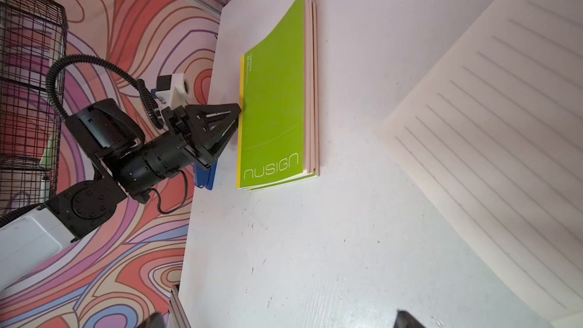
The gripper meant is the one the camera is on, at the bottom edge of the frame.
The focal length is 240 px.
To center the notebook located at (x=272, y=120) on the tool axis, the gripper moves 1.6 cm to the left and 2.6 cm up.
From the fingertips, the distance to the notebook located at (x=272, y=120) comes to 26.3 cm.
